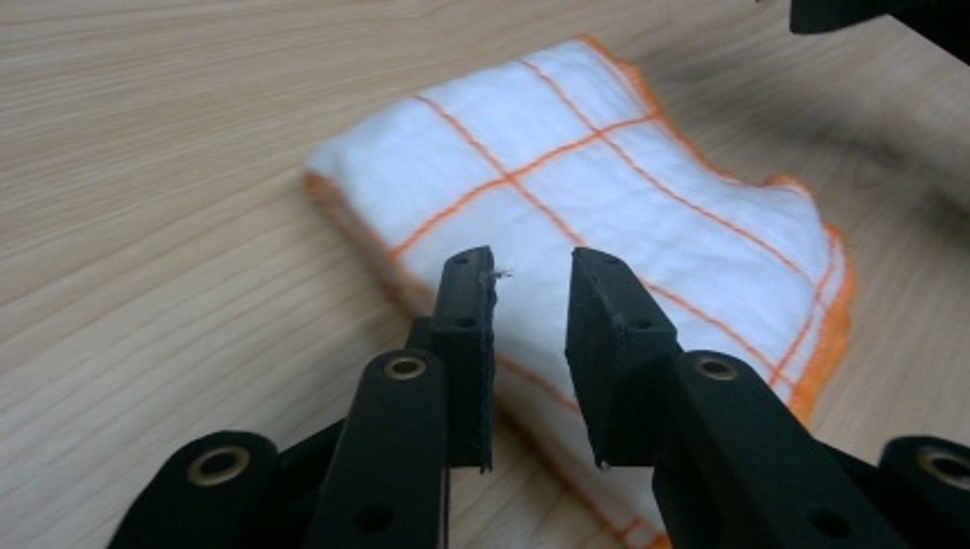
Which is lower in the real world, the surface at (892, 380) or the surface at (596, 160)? The one that's lower is the surface at (892, 380).
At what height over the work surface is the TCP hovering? The tool tip's height over the work surface is 28 mm.
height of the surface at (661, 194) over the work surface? Relative to the work surface, the height of the surface at (661, 194) is 19 mm.
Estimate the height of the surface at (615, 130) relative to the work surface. Measured up from the work surface, the surface at (615, 130) is at 20 mm.
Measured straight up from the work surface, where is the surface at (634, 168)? The surface at (634, 168) is 19 mm above the work surface.
